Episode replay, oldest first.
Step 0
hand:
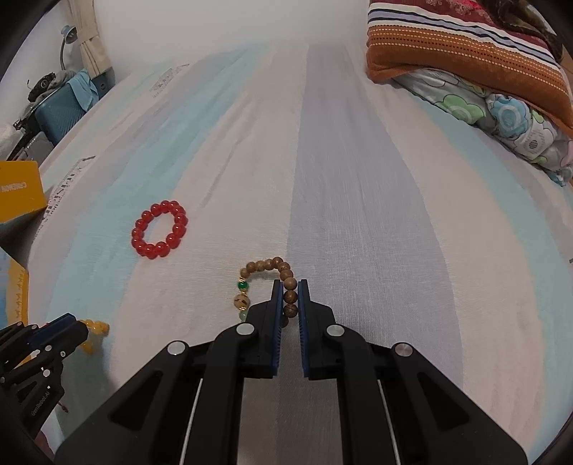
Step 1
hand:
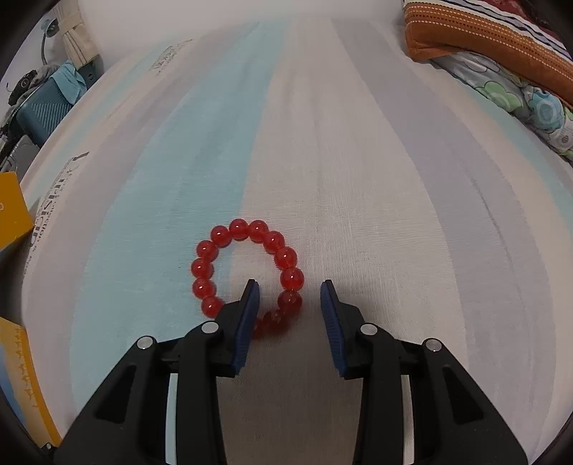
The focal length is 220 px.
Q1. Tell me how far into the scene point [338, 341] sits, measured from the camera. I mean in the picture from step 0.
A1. approximately 6.6cm

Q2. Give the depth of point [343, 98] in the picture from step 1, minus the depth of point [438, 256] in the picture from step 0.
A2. 6.3cm

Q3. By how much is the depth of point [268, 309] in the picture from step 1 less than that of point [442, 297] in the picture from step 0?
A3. 3.4cm

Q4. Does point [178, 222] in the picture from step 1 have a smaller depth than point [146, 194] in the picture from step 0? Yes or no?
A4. yes

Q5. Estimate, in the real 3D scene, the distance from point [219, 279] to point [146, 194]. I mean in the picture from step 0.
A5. approximately 17.1cm

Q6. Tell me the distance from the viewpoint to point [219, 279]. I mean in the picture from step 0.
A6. approximately 17.0cm

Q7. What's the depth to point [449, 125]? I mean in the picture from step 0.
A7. approximately 36.8cm

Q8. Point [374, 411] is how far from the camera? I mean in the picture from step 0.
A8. approximately 3.7cm

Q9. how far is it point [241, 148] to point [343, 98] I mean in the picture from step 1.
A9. approximately 15.4cm

